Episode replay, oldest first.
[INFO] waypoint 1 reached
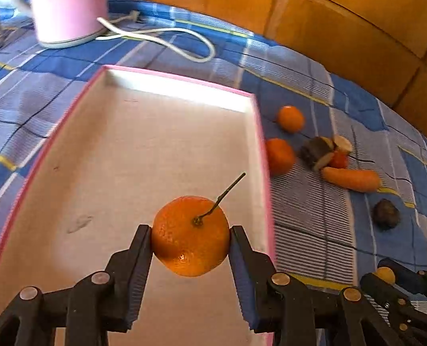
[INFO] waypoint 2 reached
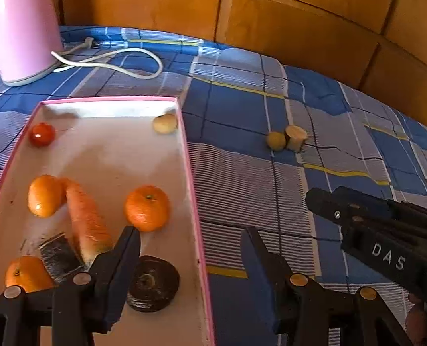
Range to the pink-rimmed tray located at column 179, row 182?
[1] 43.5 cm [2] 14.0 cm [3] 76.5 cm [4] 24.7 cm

4

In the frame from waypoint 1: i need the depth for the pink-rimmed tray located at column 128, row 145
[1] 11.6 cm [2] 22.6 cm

2

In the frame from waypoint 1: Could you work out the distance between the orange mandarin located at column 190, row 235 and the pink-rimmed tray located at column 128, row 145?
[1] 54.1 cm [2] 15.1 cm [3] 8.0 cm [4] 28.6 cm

2

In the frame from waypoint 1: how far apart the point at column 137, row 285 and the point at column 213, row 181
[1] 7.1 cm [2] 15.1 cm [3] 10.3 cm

2

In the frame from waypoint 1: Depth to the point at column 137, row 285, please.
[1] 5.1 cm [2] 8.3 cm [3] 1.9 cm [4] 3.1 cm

2

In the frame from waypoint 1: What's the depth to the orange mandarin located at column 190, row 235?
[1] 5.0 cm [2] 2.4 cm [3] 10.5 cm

3

